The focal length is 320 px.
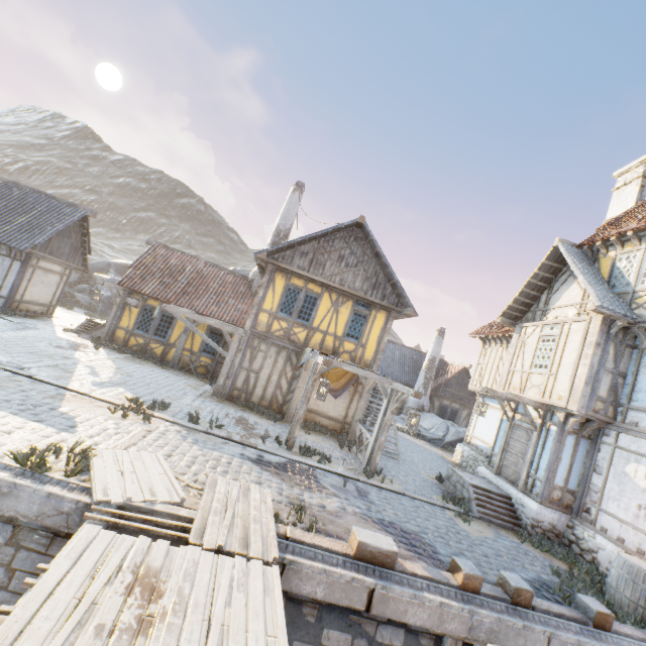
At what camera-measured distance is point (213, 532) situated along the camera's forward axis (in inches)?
178

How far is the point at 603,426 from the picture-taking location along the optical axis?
9719 mm

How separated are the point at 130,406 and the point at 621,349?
14.1m

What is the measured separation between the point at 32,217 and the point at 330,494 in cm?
1841

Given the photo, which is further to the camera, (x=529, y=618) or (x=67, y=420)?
(x=67, y=420)

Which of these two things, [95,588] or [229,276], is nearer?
[95,588]

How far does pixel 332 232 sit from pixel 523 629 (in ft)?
40.8

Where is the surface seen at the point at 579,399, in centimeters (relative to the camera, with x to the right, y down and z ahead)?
(759, 225, 955)

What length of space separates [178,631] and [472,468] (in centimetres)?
1608

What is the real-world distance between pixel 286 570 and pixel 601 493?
955 centimetres

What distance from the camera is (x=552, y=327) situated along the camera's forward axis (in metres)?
11.6

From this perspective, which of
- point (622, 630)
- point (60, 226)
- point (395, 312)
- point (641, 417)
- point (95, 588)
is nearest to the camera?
point (95, 588)

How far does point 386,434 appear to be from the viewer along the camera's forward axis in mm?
10180

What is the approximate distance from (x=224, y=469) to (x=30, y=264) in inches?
597

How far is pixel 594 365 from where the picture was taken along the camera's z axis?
31.7 feet

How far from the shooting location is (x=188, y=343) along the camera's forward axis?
15992mm

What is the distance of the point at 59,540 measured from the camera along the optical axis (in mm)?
4562

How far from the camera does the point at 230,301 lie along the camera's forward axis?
17016 mm

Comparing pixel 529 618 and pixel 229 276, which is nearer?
pixel 529 618

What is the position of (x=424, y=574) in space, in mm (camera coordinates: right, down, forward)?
(1721, 4273, 5480)

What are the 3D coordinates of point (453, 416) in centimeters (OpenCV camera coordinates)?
(1032, 737, 2550)

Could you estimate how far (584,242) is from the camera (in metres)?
11.5

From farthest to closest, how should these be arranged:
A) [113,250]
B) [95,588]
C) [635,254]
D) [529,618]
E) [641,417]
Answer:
[113,250] → [635,254] → [641,417] → [529,618] → [95,588]
